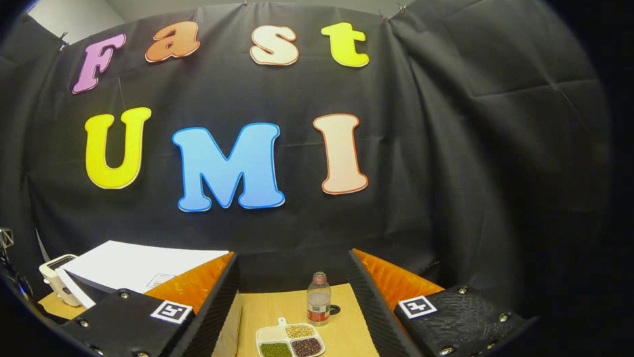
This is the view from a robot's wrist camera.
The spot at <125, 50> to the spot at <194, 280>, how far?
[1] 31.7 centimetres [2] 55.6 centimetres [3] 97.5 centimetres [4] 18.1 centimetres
3
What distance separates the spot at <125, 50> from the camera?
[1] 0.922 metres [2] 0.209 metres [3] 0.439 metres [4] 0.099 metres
3
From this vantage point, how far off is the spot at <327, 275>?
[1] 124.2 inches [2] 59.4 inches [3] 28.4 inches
3
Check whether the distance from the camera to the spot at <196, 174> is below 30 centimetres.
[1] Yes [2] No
2
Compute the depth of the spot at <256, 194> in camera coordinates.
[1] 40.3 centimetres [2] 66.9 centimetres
2
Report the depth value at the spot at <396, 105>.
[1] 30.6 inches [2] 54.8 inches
1
